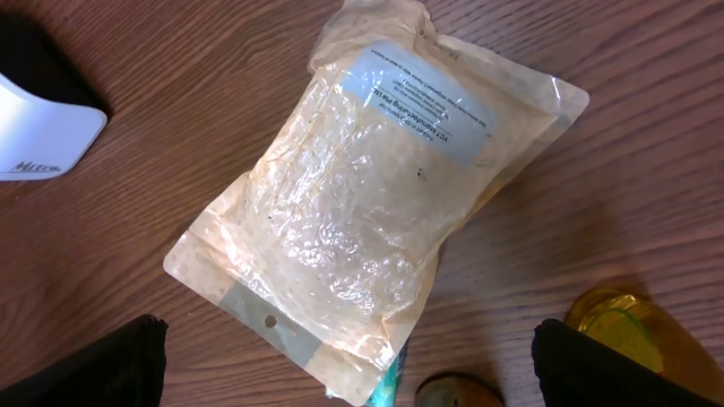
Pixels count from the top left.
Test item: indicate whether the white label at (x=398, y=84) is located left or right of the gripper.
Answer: Right for the white label at (x=398, y=84).
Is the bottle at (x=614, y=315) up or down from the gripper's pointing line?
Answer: To aim directly at the bottle at (x=614, y=315), the end effector must shift, in its own frame, down.
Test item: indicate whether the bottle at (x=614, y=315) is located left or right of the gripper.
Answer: Right for the bottle at (x=614, y=315).
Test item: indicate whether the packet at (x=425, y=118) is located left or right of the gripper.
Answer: Right for the packet at (x=425, y=118).
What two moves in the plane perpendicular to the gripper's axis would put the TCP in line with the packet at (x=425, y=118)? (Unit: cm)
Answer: It's 3.4 centimeters right and 3.3 centimeters up in the gripper's frame.
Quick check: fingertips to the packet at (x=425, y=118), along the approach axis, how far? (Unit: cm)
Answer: Roughly 11.6 centimeters.
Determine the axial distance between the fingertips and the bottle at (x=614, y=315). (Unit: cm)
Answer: 8.2 centimeters in the pointing direction.
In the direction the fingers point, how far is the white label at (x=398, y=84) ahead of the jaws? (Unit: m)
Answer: Around 0.119 meters forward.
